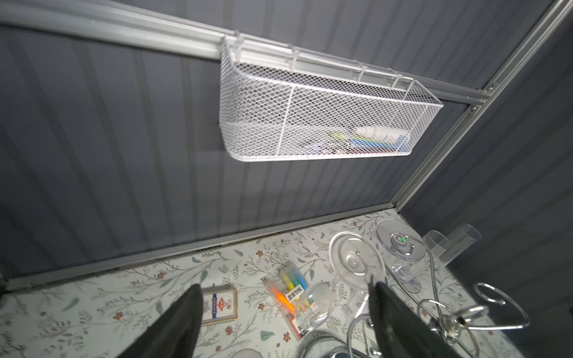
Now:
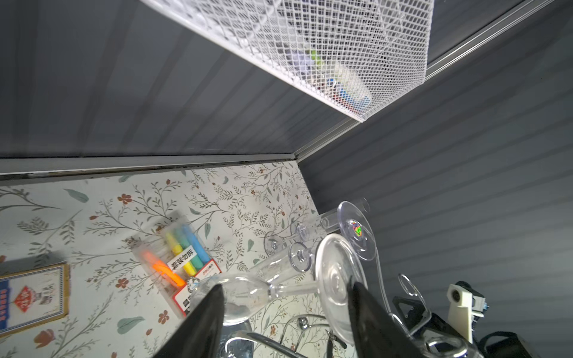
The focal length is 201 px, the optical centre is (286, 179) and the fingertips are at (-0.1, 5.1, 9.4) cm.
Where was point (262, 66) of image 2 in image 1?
[290, 159]
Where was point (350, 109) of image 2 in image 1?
[388, 151]
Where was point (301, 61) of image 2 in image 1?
[321, 142]
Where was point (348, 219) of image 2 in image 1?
[392, 233]
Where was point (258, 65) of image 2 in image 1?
[288, 159]
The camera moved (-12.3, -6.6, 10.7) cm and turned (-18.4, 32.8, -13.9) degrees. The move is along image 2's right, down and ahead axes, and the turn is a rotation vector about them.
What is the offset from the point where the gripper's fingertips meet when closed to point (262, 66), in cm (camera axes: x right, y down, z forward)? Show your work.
Match in image 1: (290, 159)
Lens distortion: small
With the camera's turn undone = (290, 159) rotated by (18.4, -32.8, 13.9) degrees = (172, 63)
Disparity in x = 172 - 262 = -90 px
Pixels from centre = 172 - 286 = -114 px
Depth = (focal length * move right - pixels from centre * move ahead) / disparity = (201 * (-12.3) - (-114) * 10.7) / (-90) = (-2472.3 - (-1219.8)) / (-90) = -1252.5 / (-90) = 13.9 cm
Right of the camera: about -1.7 cm
Down from the camera: about -7.3 cm
Offset = (right, down, depth) - fingertips = (-1.7, -7.3, 13.9) - (-0.1, 5.1, 9.4) = (-1.6, -12.4, 4.5) cm
If I closed now, would that point be between the fingertips? no
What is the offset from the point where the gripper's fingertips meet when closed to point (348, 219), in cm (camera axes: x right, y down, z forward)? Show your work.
Match in image 1: (392, 233)
Lens distortion: small
With the camera's turn undone = (392, 233) rotated by (18.4, -32.8, 13.9) degrees = (261, 171)
Disparity in x = 261 - 348 = -87 px
Pixels from centre = 261 - 286 = -25 px
Depth = (focal length * move right - pixels from centre * move ahead) / disparity = (201 * (-12.3) - (-25) * 10.7) / (-87) = (-2472.3 - (-267.5)) / (-87) = -2204.8 / (-87) = 25.3 cm
Right of the camera: about 7.8 cm
Down from the camera: about 4.7 cm
Offset = (right, down, depth) - fingertips = (7.8, 4.7, 25.3) - (-0.1, 5.1, 9.4) = (7.9, -0.4, 15.9) cm
If I closed now, would that point be between the fingertips? no
